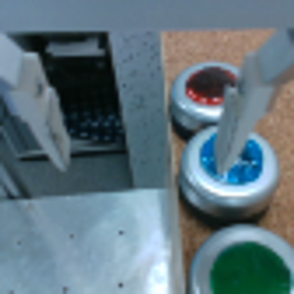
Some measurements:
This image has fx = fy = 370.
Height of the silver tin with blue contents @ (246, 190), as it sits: 4.3 cm
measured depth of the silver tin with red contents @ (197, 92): 29.7 cm
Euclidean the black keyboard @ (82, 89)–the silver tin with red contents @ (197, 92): 178.5 cm
